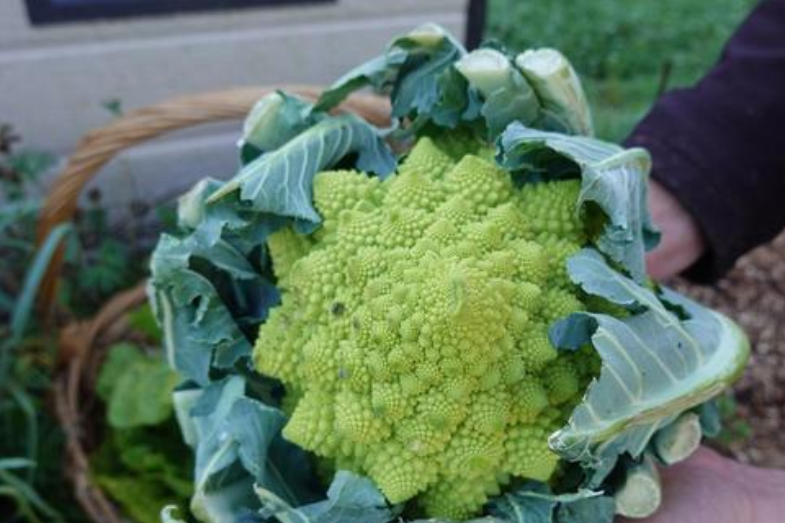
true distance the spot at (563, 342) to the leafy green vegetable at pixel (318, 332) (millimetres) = 120
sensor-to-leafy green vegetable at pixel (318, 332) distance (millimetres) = 586
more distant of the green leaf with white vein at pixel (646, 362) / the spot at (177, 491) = spot at (177, 491)
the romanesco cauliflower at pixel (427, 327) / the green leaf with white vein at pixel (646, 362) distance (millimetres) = 102
